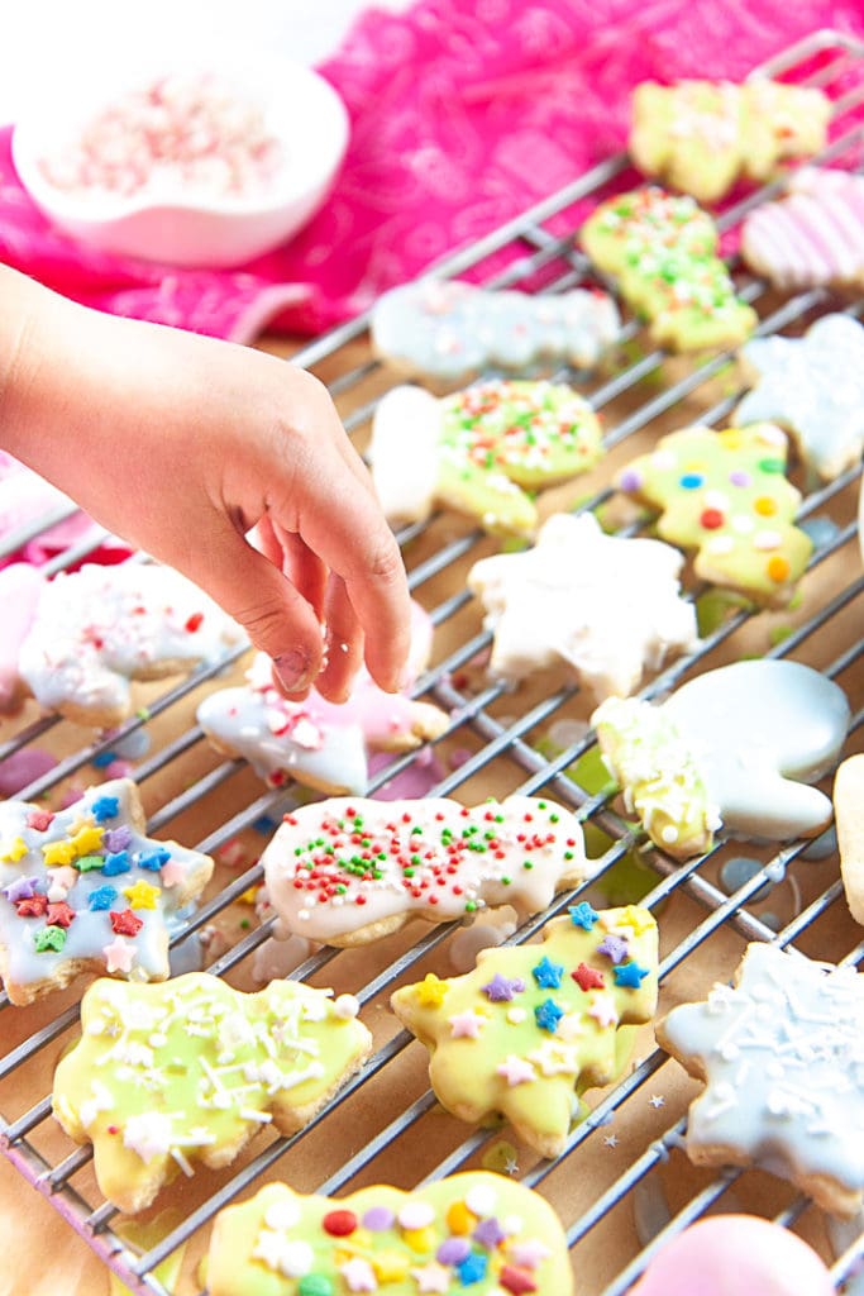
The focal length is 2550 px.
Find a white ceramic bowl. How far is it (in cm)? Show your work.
Location: (182, 211)
Edges: (19, 175), (343, 152)
Span in the image = sqrt((343 - 19)^2 + (175 - 152)^2) = 325 px
Actual span ≈ 8.9 cm
Distance from the camera = focal length * actual span / span in the image = 2550 * 8.9 / 325 = 69.8 cm
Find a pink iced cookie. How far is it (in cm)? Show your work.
Location: (323, 724)
Edges: (211, 741), (439, 709)
Span in the image = sqrt((439 - 211)^2 + (741 - 709)^2) = 230 px
Actual span ≈ 5.4 cm
Distance from the camera = focal length * actual span / span in the image = 2550 * 5.4 / 230 = 59.9 cm
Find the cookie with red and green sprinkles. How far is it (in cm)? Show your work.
Location: (418, 863)
Edges: (267, 878), (583, 846)
Span in the image = sqrt((583 - 267)^2 + (878 - 846)^2) = 318 px
Actual span ≈ 7.0 cm
Distance from the camera = focal length * actual span / span in the image = 2550 * 7.0 / 318 = 56.1 cm
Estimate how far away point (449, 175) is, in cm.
73.6
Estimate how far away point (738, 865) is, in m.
0.591
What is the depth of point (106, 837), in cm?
57.0
